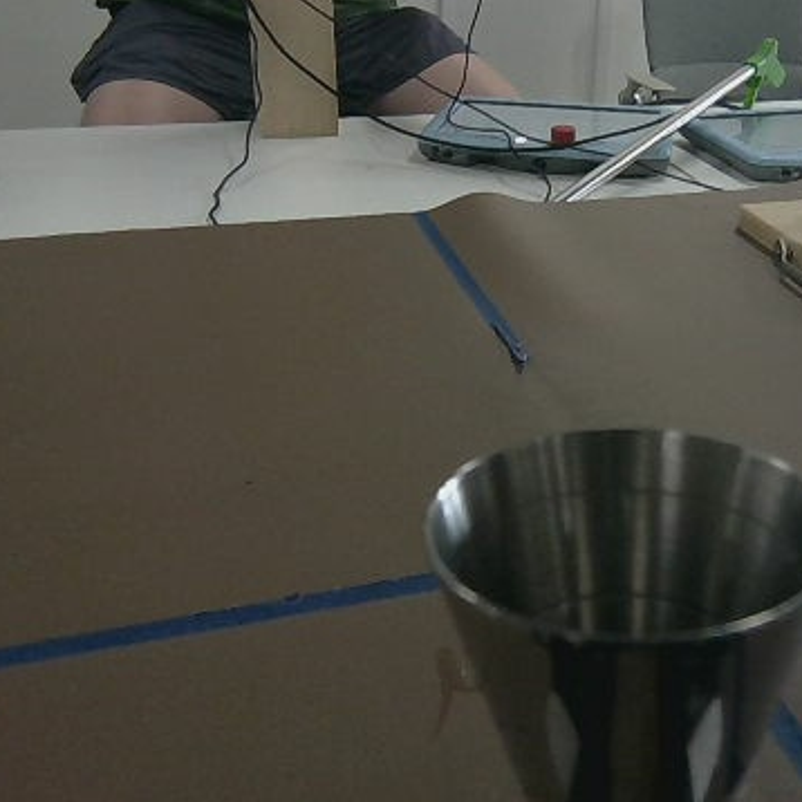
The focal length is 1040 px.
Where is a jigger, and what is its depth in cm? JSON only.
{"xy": [632, 576], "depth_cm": 18.4}
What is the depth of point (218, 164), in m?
1.171
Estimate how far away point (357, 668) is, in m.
0.337
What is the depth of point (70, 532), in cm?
39.5
